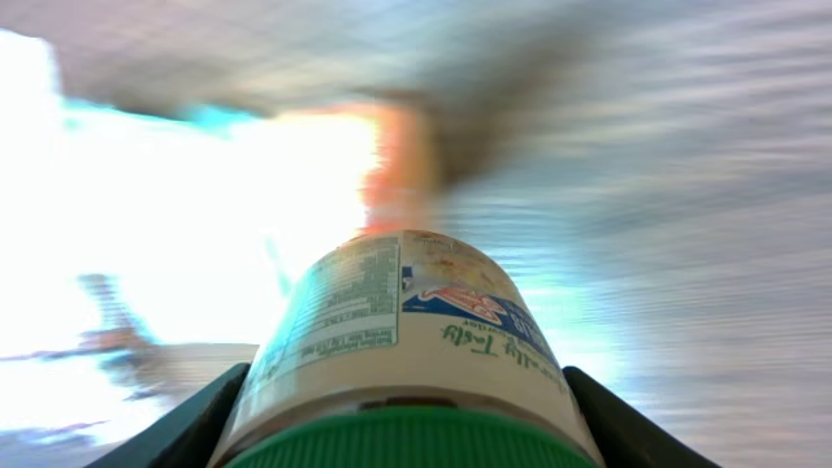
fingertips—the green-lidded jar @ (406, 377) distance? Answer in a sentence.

The gap from the gripper tips to the green-lidded jar @ (406, 377) is around 3.4 centimetres.

